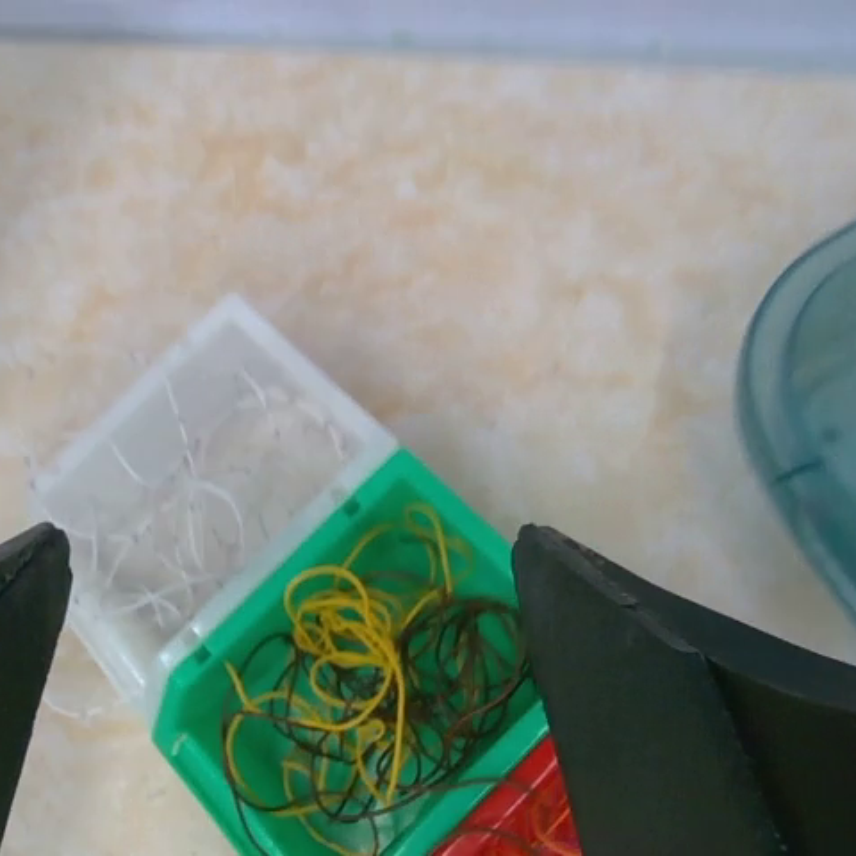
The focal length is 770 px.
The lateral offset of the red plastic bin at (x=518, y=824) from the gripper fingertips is 3.1 in to the right.
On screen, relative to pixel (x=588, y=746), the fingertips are higher.
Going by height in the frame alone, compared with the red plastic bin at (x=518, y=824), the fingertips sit higher.
